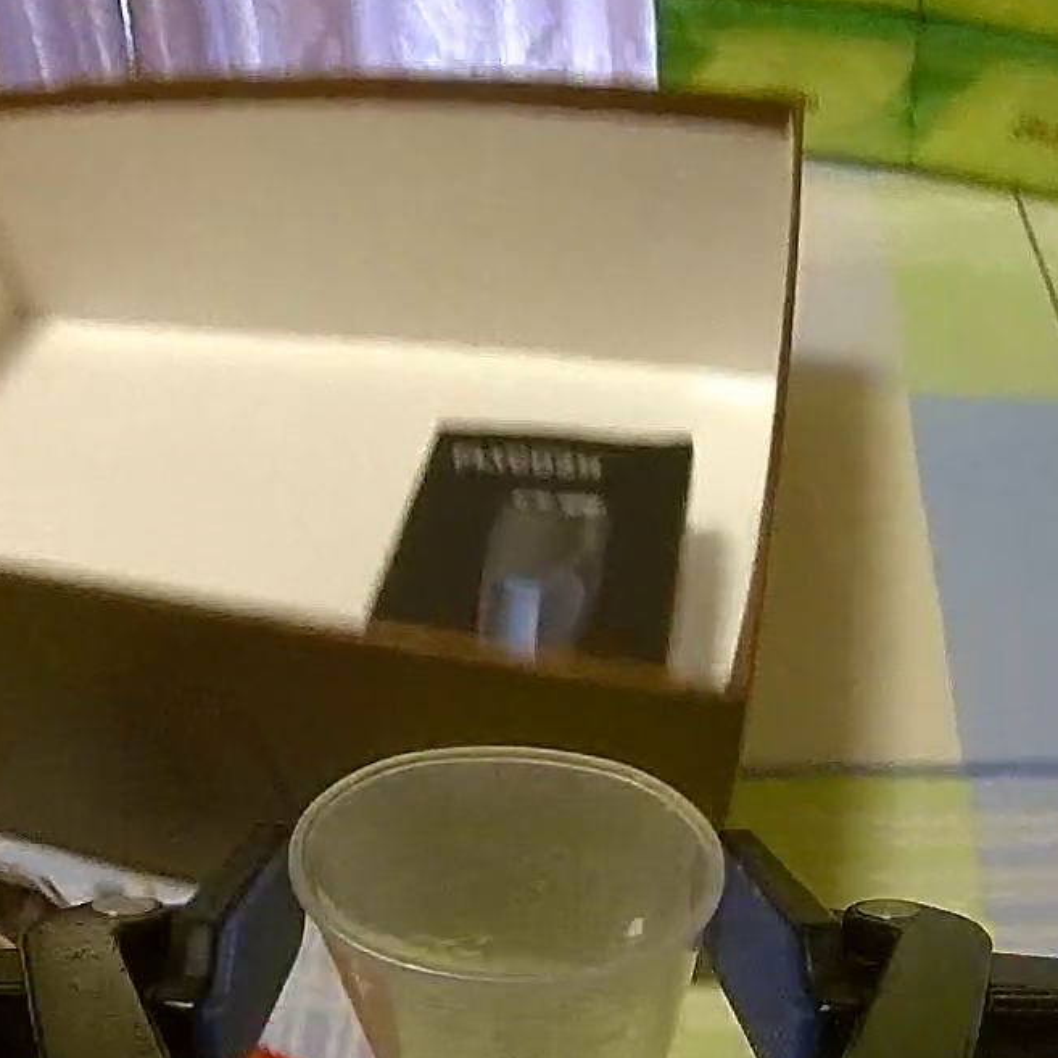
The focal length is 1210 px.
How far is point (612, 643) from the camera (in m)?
0.313
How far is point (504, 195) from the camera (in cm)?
42.3
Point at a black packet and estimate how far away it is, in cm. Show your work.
Pixel: (537, 546)
Endpoints: (399, 537), (679, 553)
Span in pixels = sqrt((679 - 399)^2 + (553 - 537)^2) = 280 px
True span: about 7.9 cm
Depth = focal length * true span / span in pixels = 1210 * 7.9 / 280 = 34.1 cm
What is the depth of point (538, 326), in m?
0.461
